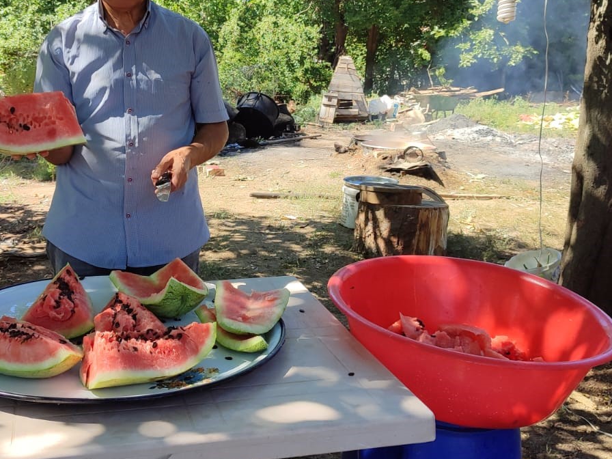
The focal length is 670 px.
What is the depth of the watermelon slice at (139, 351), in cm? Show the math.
Edges: (82, 360), (212, 349)
Actual span ≈ 28.4 cm
Span in pixels = sqrt((212 - 82)^2 + (360 - 349)^2) = 130 px
Distance from the camera = focal length * actual span / span in pixels = 670 * 28.4 / 130 = 146.4 cm
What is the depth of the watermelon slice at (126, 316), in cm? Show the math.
Edges: (94, 319), (167, 328)
Actual span ≈ 18.3 cm
Span in pixels = sqrt((167 - 94)^2 + (328 - 319)^2) = 74 px
Distance from the camera = focal length * actual span / span in pixels = 670 * 18.3 / 74 = 165.7 cm
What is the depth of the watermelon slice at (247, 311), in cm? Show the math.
Edges: (213, 304), (288, 304)
Actual span ≈ 19.5 cm
Span in pixels = 288 - 213 = 75 px
Distance from the camera = focal length * actual span / span in pixels = 670 * 19.5 / 75 = 174.2 cm
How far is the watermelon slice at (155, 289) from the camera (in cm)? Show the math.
Edges: (109, 276), (207, 293)
Actual span ≈ 28.8 cm
Span in pixels = sqrt((207 - 109)^2 + (293 - 276)^2) = 99 px
Distance from the camera = focal length * actual span / span in pixels = 670 * 28.8 / 99 = 194.9 cm
